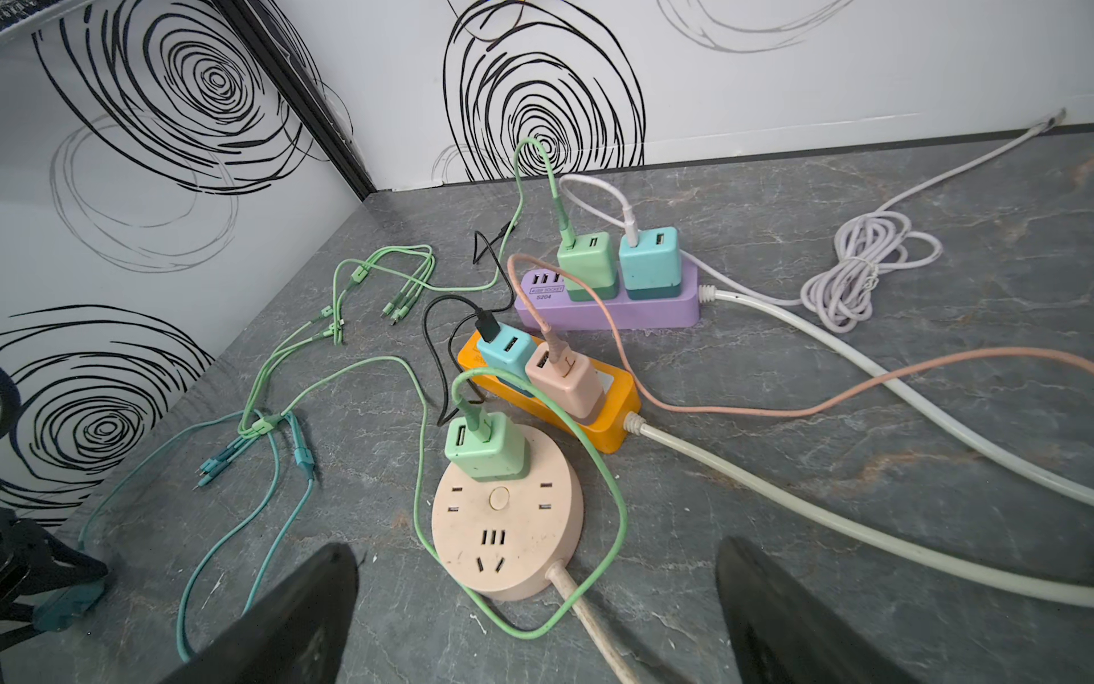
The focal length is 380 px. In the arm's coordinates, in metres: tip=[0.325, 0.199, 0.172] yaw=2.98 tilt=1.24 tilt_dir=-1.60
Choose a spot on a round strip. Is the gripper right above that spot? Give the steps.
Round strip: pixel (509, 567)
Going straight down, the gripper lands at: (638, 642)
Error right in the image ≈ -0.064 m
Error up in the image ≈ 0.034 m
Image right, in the arm's axes = (cos(yaw), sin(yaw)) = (cos(2.98), sin(2.98)) = (-0.987, 0.161)
Image up, in the arm's axes = (-sin(yaw), cos(yaw)) = (-0.161, -0.987)
Move = error right · image right + error up · image up = -0.064 · (-0.987, 0.161) + 0.034 · (-0.161, -0.987) = (0.058, -0.044) m
Target = tip + move = (0.325, 0.199) + (0.058, -0.044) = (0.383, 0.155) m
Length of the move = √(0.058² + (-0.044)²) = 0.073 m
Lined up (within 0.02 m)? 0.073 ≥ 0.02, so no
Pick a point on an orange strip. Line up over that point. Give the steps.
Orange strip: pixel (617, 416)
Going straight down, the gripper lands at: (638, 642)
Error right in the image ≈ 0.013 m, after correcting for the viewing angle (in raw pixels, the point is left of the landing spot)
Error up in the image ≈ 0.112 m
Image right, in the arm's axes = (cos(yaw), sin(yaw)) = (cos(2.98), sin(2.98)) = (-0.987, 0.161)
Image up, in the arm's axes = (-sin(yaw), cos(yaw)) = (-0.161, -0.987)
Move = error right · image right + error up · image up = 0.013 · (-0.987, 0.161) + 0.112 · (-0.161, -0.987) = (-0.031, -0.108) m
Target = tip + move = (0.325, 0.199) + (-0.031, -0.108) = (0.294, 0.091) m
Length of the move = √((-0.031)² + (-0.108)²) = 0.112 m
Lined up before moving (within 0.02 m)? 0.112 ≥ 0.02, so no
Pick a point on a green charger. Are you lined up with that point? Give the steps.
Green charger: pixel (485, 443)
Going straight down, the gripper lands at: (638, 642)
Error right in the image ≈ -0.062 m
Error up in the image ≈ 0.086 m
Image right, in the arm's axes = (cos(yaw), sin(yaw)) = (cos(2.98), sin(2.98)) = (-0.987, 0.161)
Image up, in the arm's axes = (-sin(yaw), cos(yaw)) = (-0.161, -0.987)
Move = error right · image right + error up · image up = -0.062 · (-0.987, 0.161) + 0.086 · (-0.161, -0.987) = (0.047, -0.095) m
Target = tip + move = (0.325, 0.199) + (0.047, -0.095) = (0.372, 0.104) m
Length of the move = √(0.047² + (-0.095)²) = 0.106 m
Lined up (within 0.02 m)? 0.106 ≥ 0.02, so no
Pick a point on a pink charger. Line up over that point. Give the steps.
Pink charger: pixel (563, 379)
Going straight down, the gripper lands at: (638, 642)
Error right in the image ≈ -0.010 m
Error up in the image ≈ 0.113 m
Image right, in the arm's axes = (cos(yaw), sin(yaw)) = (cos(2.98), sin(2.98)) = (-0.987, 0.161)
Image up, in the arm's axes = (-sin(yaw), cos(yaw)) = (-0.161, -0.987)
Move = error right · image right + error up · image up = -0.010 · (-0.987, 0.161) + 0.113 · (-0.161, -0.987) = (-0.008, -0.113) m
Target = tip + move = (0.325, 0.199) + (-0.008, -0.113) = (0.317, 0.086) m
Length of the move = √((-0.008)² + (-0.113)²) = 0.113 m
Lined up before moving (within 0.02 m)? 0.113 ≥ 0.02, so no
